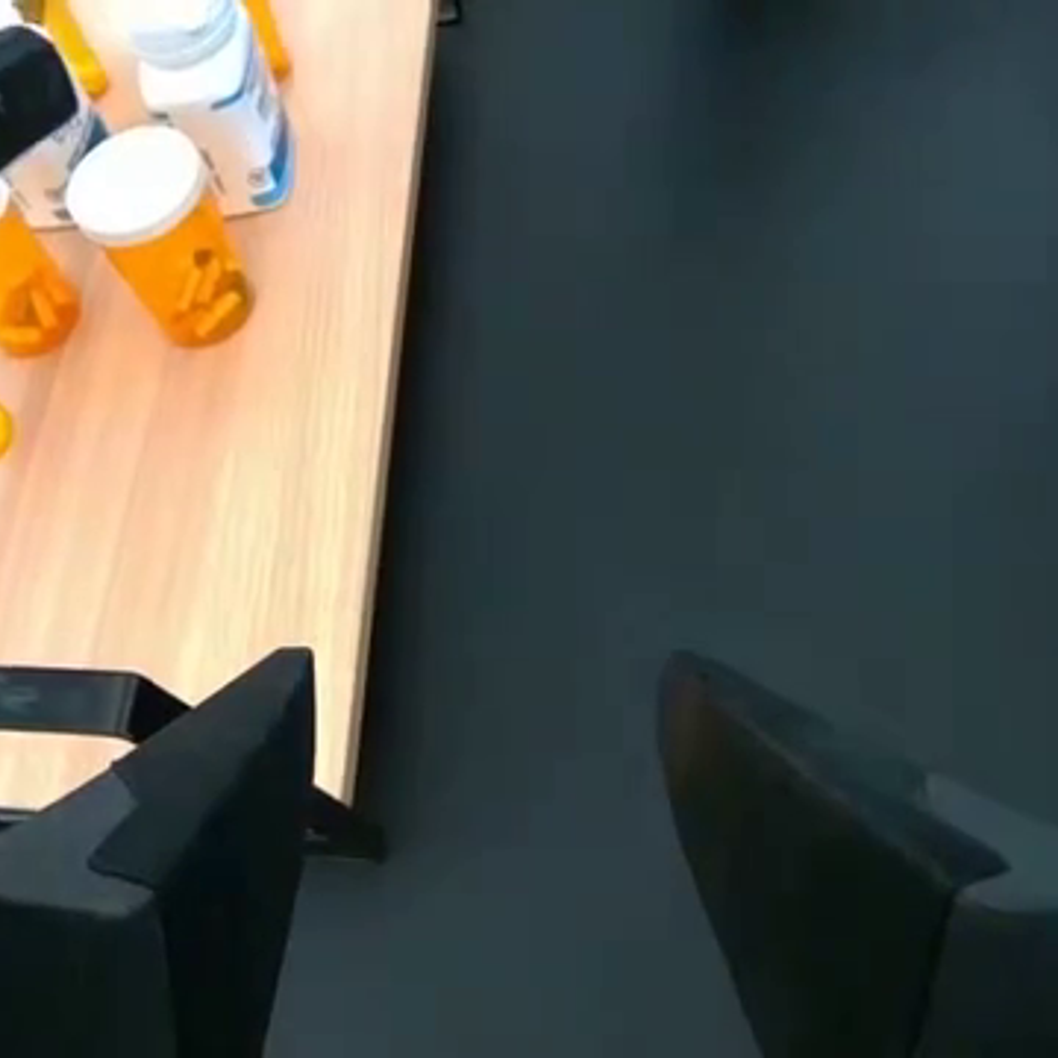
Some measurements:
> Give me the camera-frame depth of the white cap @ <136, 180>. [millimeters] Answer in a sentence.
The camera is separated from the white cap @ <136, 180> by 303 millimeters.
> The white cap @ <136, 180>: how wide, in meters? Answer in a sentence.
Measured across, the white cap @ <136, 180> comes to 0.046 meters.
